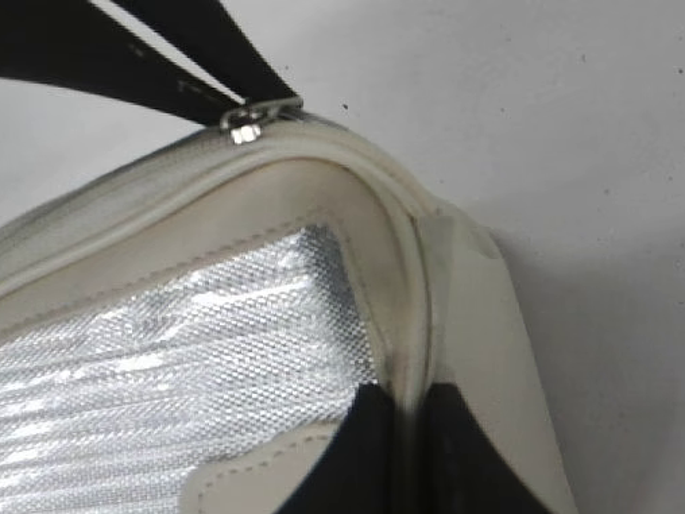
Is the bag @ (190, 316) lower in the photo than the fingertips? No.
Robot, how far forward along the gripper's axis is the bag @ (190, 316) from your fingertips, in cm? The bag @ (190, 316): 4.1 centimeters.
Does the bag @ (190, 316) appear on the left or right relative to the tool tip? Left, no doubt.
